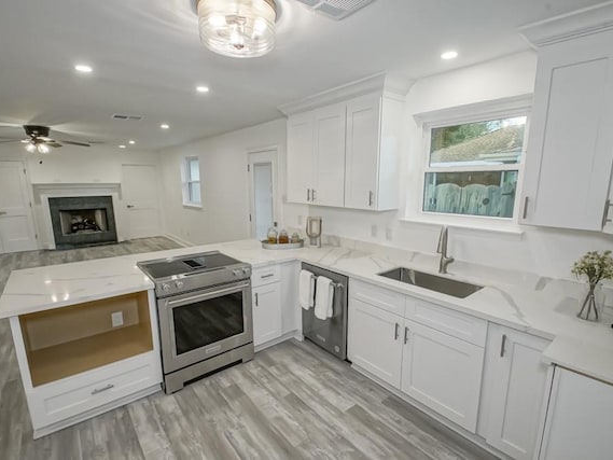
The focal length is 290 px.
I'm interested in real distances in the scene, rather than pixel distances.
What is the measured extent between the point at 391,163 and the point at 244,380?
220 centimetres

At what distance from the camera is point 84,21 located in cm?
158

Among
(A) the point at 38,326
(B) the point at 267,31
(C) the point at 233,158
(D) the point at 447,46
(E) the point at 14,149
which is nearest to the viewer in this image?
(B) the point at 267,31

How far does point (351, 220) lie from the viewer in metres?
3.10

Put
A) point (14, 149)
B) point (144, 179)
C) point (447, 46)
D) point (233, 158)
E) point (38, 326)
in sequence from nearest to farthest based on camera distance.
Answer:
point (447, 46) → point (38, 326) → point (233, 158) → point (14, 149) → point (144, 179)

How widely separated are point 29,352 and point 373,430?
239cm

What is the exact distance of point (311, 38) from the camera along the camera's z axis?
1.71 m

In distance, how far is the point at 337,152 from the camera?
275 cm

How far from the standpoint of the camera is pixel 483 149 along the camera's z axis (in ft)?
7.33

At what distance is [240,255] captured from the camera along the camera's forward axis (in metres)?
2.86

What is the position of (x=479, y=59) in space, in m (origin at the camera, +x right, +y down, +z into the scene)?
(1.22, -1.19, 2.00)

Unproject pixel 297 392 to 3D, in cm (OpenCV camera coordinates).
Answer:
(-6, 124, 226)

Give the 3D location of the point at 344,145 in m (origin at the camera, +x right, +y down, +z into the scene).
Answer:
(0.35, -0.77, 2.69)

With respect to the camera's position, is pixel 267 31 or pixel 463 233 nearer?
pixel 267 31

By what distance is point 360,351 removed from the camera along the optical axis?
238cm

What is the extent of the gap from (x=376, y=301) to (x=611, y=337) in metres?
1.25

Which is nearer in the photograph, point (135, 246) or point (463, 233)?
point (463, 233)

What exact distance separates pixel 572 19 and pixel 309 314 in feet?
8.78

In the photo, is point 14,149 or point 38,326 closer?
point 38,326

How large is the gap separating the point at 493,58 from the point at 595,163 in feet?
3.36

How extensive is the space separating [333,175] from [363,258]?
843 millimetres

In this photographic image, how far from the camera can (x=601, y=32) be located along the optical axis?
4.50ft

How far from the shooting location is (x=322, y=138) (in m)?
2.88
